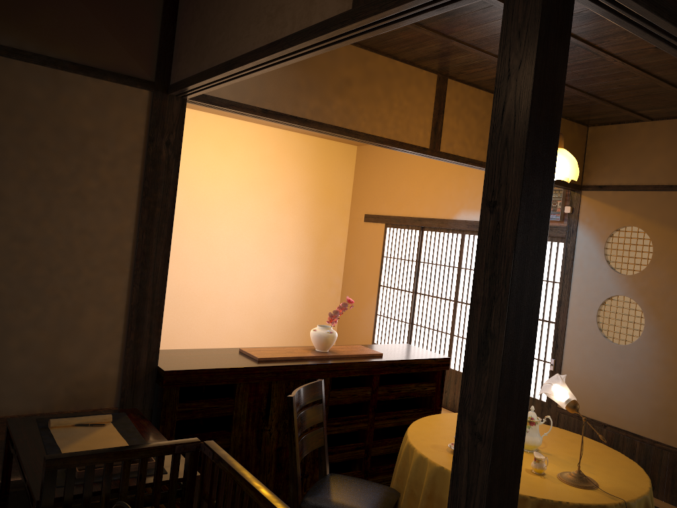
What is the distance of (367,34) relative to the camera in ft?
6.10

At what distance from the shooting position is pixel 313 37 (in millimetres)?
1962

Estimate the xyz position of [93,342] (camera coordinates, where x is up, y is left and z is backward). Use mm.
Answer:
(-546, 1264, -3023)

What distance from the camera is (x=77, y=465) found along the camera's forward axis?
6.65 feet

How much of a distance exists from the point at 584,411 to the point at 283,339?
3.92 m

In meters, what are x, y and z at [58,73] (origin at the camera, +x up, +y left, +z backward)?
(0.79, 1.36, -2.84)

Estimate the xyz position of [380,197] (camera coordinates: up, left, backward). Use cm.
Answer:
(52, -56, -776)

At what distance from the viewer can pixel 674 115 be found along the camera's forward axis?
4.71m

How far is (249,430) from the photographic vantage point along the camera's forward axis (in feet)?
11.4

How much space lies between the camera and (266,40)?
2.26 metres

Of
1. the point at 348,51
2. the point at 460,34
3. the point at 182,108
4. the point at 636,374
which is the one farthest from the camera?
the point at 636,374

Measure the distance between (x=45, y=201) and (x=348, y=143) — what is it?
5.67 metres

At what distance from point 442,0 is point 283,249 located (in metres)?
6.29

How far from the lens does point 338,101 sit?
3789mm

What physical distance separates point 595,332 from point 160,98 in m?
4.13

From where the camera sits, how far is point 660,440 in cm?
465

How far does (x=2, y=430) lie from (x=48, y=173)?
1250 mm

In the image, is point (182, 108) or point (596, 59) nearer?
point (182, 108)

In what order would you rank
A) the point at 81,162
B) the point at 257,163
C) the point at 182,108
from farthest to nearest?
the point at 257,163 → the point at 182,108 → the point at 81,162

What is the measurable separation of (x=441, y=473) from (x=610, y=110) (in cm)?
334

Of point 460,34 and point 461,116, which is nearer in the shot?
point 460,34

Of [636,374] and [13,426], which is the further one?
[636,374]

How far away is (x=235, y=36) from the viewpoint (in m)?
2.50
